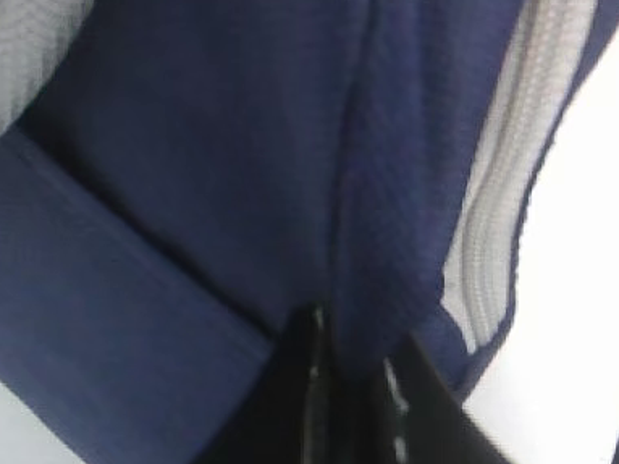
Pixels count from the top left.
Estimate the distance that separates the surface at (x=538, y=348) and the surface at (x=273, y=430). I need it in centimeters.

~23.9 centimeters

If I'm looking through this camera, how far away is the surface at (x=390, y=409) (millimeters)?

~90 millimeters

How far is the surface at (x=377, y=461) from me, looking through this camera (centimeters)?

~8.9 centimeters

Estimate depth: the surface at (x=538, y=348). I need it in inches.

~12.0 inches

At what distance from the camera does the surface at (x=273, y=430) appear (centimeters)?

~8.6 centimeters

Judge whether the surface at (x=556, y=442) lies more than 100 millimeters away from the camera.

yes

